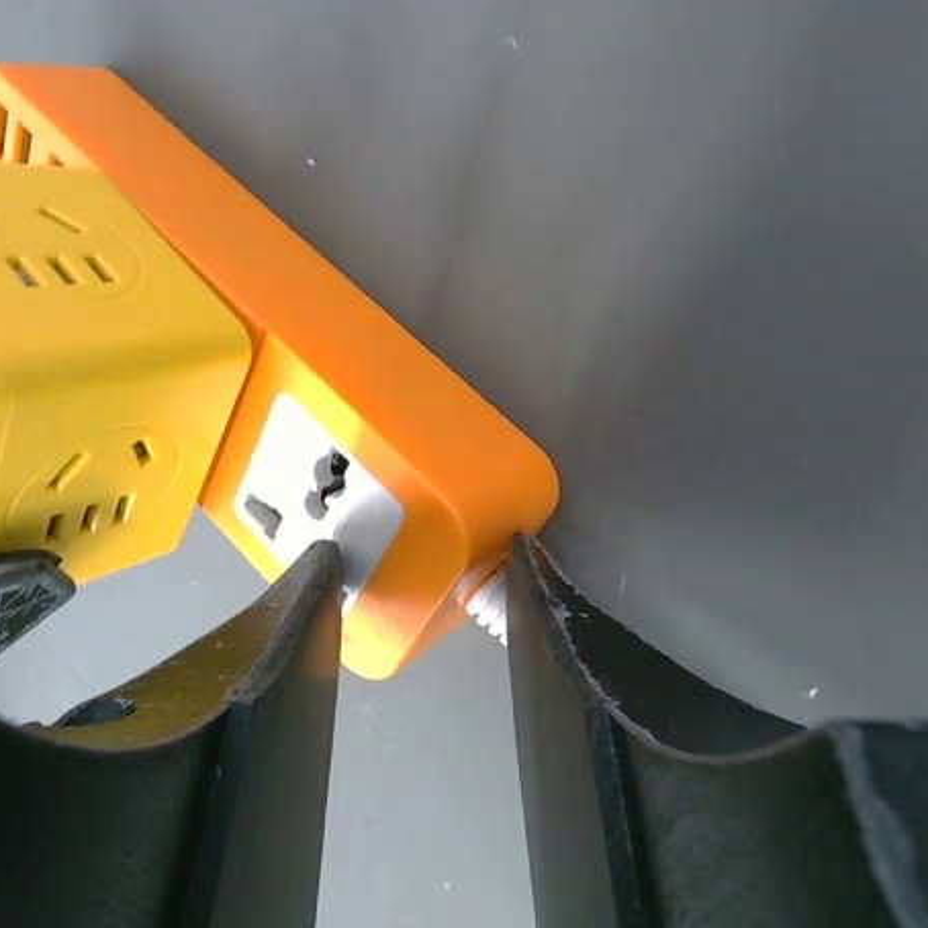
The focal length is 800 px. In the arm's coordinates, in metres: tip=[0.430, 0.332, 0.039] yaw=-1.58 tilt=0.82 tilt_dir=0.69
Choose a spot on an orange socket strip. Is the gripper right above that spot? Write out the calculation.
Orange socket strip: at (458, 483)
Where the gripper would land: (427, 552)
Error right in the picture ≈ 0.011 m
Error up in the picture ≈ 0.017 m
Picture right, in the arm's axes = (cos(yaw), sin(yaw)) = (cos(-1.58), sin(-1.58)) = (-0.009, -1.000)
Picture up, in the arm's axes = (-sin(yaw), cos(yaw)) = (1.000, -0.009)
Move = error right * picture right + error up * picture up = 0.011 * (-0.009, -1.000) + 0.017 * (1.000, -0.009) = (0.017, -0.011) m
Target = tip + move = (0.430, 0.332) + (0.017, -0.011) = (0.447, 0.321) m
Distance to move = sqrt(0.017^2 + (-0.011)^2) = 0.02025 m
Lined up (within 0.02 m)? 0.02025 >= 0.02, so no
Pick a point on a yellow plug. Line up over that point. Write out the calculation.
Yellow plug: at (19, 375)
Where the gripper would land: (427, 552)
Error right in the picture ≈ -0.028 m
Error up in the picture ≈ 0.039 m
Picture right, in the arm's axes = (cos(yaw), sin(yaw)) = (cos(-1.58), sin(-1.58)) = (-0.009, -1.000)
Picture up, in the arm's axes = (-sin(yaw), cos(yaw)) = (1.000, -0.009)
Move = error right * picture right + error up * picture up = -0.028 * (-0.009, -1.000) + 0.039 * (1.000, -0.009) = (0.039, 0.028) m
Target = tip + move = (0.430, 0.332) + (0.039, 0.028) = (0.469, 0.360) m
Distance to move = sqrt(0.039^2 + 0.028^2) = 0.048 m
Lined up before the move (within 0.02 m)? 0.048 >= 0.02, so no
